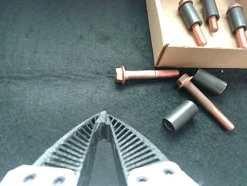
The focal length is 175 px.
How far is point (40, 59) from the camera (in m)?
0.194
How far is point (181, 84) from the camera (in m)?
0.185
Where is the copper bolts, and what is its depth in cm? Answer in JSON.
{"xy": [147, 74], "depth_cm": 18.7}
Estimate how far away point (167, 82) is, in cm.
19.6
